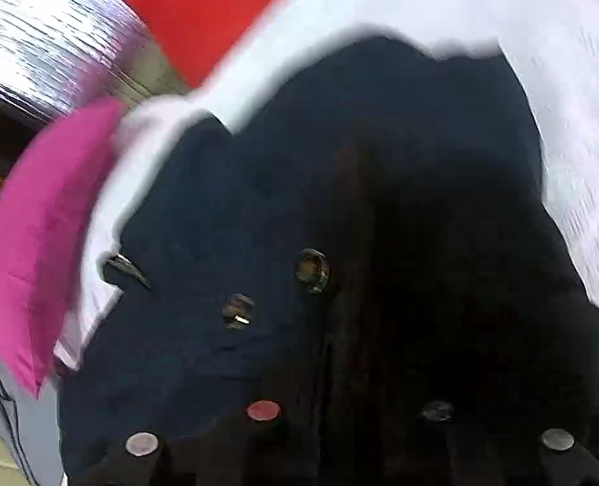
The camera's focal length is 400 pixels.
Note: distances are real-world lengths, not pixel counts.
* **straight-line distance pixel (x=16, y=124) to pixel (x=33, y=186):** 0.580 m
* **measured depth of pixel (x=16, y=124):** 0.750 m
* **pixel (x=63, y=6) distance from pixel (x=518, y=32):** 0.821 m
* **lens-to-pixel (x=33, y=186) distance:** 0.374 m
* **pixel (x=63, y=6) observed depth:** 0.586 m
